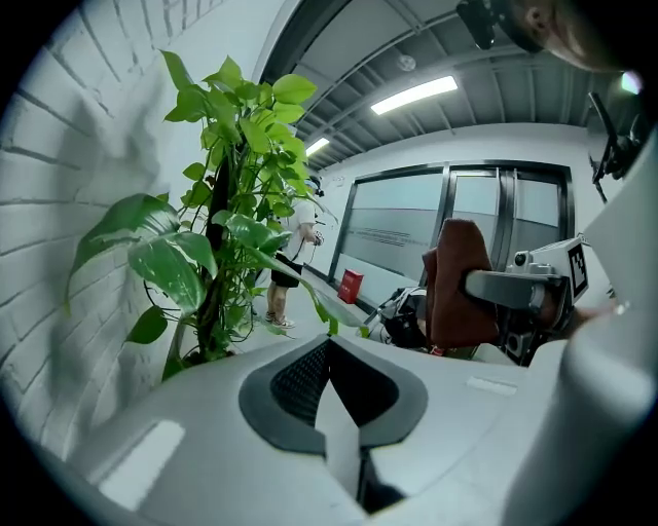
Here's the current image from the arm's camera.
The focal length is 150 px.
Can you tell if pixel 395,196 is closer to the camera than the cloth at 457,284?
no
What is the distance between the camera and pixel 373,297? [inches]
Looks like 104.0 inches.
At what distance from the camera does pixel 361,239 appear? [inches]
I'd say 121.1 inches.
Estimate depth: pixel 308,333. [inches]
Depth: 65.8 inches.
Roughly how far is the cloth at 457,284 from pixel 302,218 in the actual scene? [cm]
Around 138.6 centimetres, point to point.
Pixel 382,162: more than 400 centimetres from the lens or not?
no
